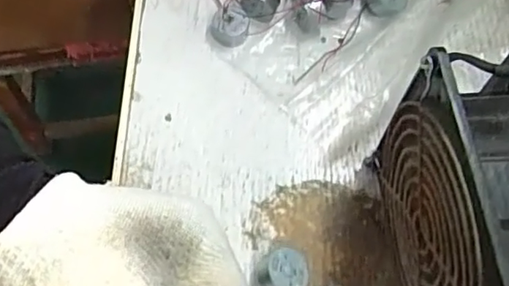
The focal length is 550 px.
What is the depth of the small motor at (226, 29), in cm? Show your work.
Edges: (229, 5), (229, 48)
Physical size ~ 2.8 cm
Size in the image = 48 - 5 = 43 px
Depth = focal length * physical size / size in the image = 550 * 2.8 / 43 = 35.8 cm
